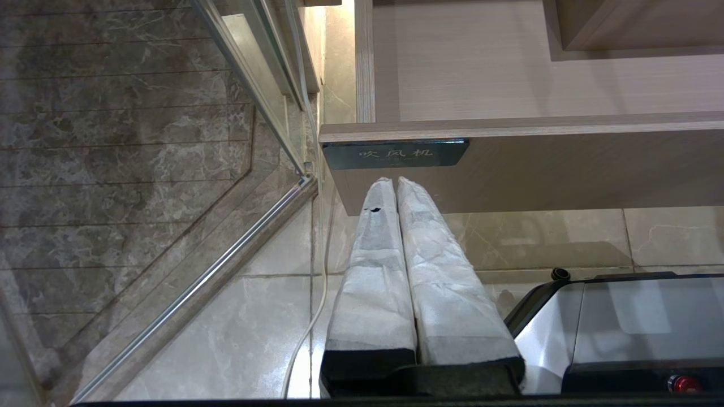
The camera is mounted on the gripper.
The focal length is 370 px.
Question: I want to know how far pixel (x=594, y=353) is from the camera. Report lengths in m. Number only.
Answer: 0.420

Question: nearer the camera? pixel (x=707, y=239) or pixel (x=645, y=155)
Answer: pixel (x=645, y=155)

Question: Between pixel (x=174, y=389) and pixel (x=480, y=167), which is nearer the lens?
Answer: pixel (x=480, y=167)

